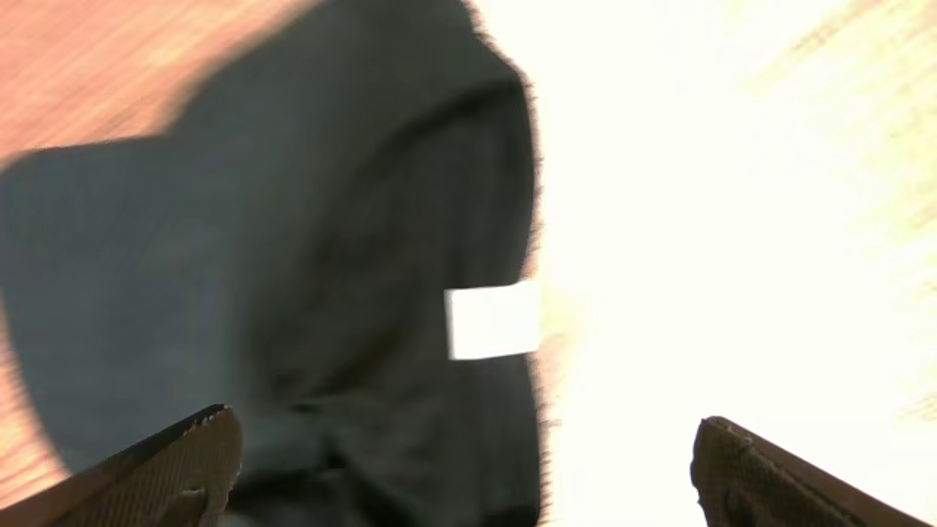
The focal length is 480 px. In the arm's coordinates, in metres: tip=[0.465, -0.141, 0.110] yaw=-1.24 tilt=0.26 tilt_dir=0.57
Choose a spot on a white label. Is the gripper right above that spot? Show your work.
White label: pixel (491, 322)
Going straight down, the gripper lands at: (484, 290)
Error right in the image ≈ 0.004 m
Error up in the image ≈ -0.014 m
Image right, in the arm's axes = (cos(yaw), sin(yaw)) = (cos(-1.24), sin(-1.24)) = (0.325, -0.946)
Image up, in the arm's axes = (-sin(yaw), cos(yaw)) = (0.946, 0.325)
Move = error right · image right + error up · image up = 0.004 · (0.325, -0.946) + (-0.014) · (0.946, 0.325) = (-0.012, -0.008) m
New position = tip + move = (0.465, -0.141) + (-0.012, -0.008) = (0.453, -0.149) m
Length of the move = √((-0.012)² + (-0.008)²) = 0.014 m
Lined up (within 0.02 m)? 0.014 < 0.02, so yes
